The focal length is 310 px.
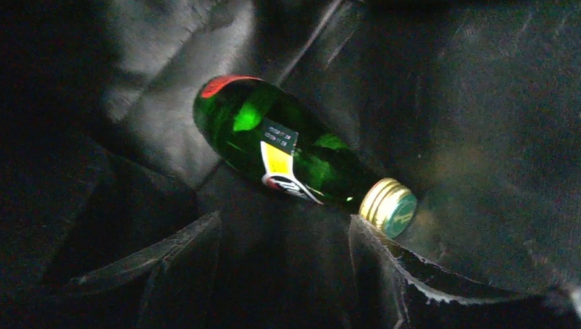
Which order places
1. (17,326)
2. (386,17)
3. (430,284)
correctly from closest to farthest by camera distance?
1. (17,326)
2. (430,284)
3. (386,17)

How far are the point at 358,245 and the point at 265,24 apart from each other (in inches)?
8.77

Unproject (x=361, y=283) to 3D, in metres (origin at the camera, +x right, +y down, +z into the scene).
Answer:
(0.027, 0.045, 0.117)

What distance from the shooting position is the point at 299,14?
273 millimetres

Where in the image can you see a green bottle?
(279, 156)

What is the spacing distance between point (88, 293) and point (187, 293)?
0.049 m

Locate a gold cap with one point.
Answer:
(388, 206)

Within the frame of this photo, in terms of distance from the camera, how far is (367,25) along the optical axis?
27.0 cm

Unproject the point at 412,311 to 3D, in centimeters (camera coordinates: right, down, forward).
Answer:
(2.6, 3.1, 6.5)

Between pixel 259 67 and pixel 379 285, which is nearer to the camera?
pixel 379 285

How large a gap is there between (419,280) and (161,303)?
67 millimetres

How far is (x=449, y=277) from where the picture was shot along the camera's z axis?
77mm

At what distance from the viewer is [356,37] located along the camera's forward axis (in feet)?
0.902

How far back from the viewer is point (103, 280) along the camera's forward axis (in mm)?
71

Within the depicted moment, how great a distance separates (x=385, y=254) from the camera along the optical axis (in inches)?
3.71

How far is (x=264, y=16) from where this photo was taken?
0.888 ft

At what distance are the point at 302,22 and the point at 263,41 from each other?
0.127ft

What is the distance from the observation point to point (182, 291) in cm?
9.8

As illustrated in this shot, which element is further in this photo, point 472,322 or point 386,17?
point 386,17
